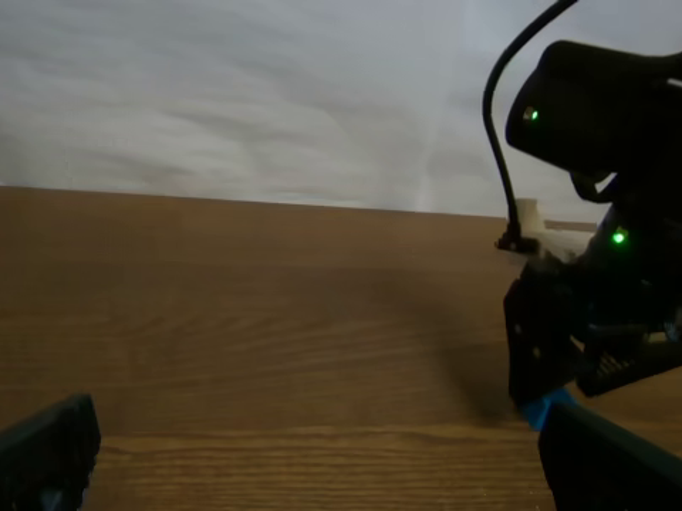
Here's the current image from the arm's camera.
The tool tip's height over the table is 17.7 centimetres.
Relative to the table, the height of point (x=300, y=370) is 0.0 centimetres.
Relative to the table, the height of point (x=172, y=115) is 11.0 centimetres.
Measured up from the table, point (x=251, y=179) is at 3.2 centimetres.
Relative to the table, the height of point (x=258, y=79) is 16.3 centimetres.
